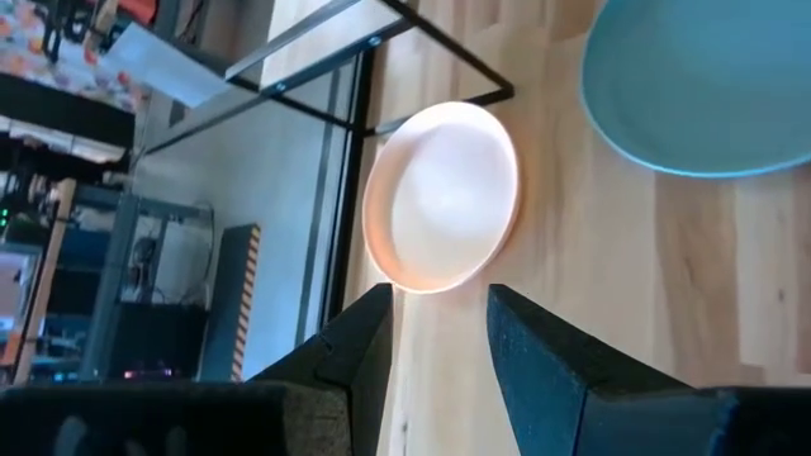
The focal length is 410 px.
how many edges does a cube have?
A cube has 12 edges.
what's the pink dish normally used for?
Serving or holding food.
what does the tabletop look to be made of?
It looks like wood, with light and darker strips joined together.
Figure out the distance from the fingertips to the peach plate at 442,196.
308 mm
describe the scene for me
A black two-fingered gripper is pointing at a tabletop that holds a pale pink dish, part of a blue dish and a black wire-like frame. Past the table edge there's a grey floor with a cluttered, blurry work area.
